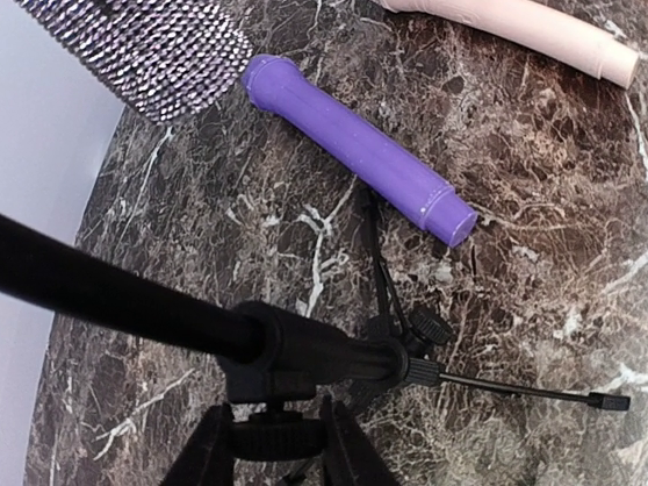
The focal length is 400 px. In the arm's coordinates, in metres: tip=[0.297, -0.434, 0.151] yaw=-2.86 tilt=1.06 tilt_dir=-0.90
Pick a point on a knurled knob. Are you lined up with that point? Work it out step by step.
Knurled knob: at (278, 437)
Going straight down, the gripper lands at: (415, 407)
Offset right in the picture ≈ 0.009 m (as if seen from straight overhead; perspective puts the point's pixel left of the landing spot)
Offset up in the picture ≈ -0.004 m
Picture right, in the arm's axes = (cos(yaw), sin(yaw)) = (cos(-2.86), sin(-2.86)) = (-0.961, -0.278)
Picture up, in the arm's axes = (-sin(yaw), cos(yaw)) = (0.278, -0.961)
Move = offset right × picture right + offset up × picture up = 0.009 × (-0.961, -0.278) + (-0.004) × (0.278, -0.961) = (-0.010, 0.001) m
Goal = tip + move = (0.297, -0.434) + (-0.010, 0.001) = (0.287, -0.433) m
Length of the move = √((-0.010)² + 0.001²) = 0.010 m
Lined up (within 0.02 m)? 0.010 < 0.02, so yes
